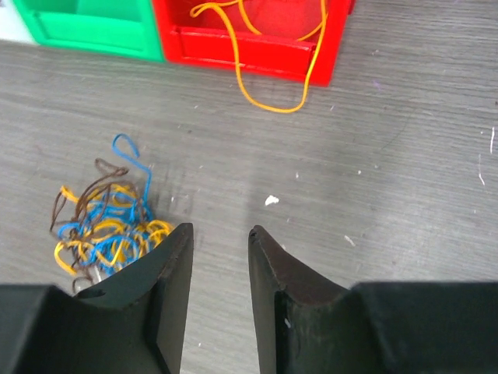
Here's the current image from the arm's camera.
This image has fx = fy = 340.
Should the TCP slide left or right to align with the green bin at x=106, y=26? Left
left or right of the jaws: the red bin at x=274, y=54 Right
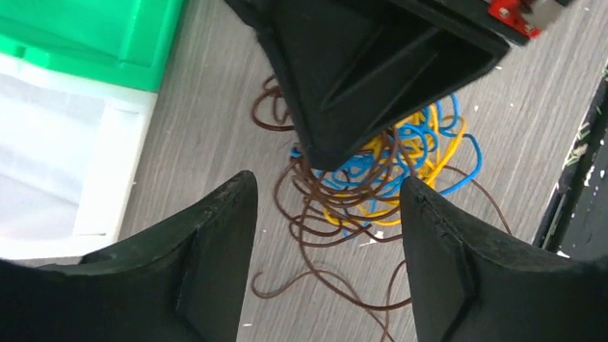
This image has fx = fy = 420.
Should the TCP slide left or right to align with the white plastic bin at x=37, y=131? Left
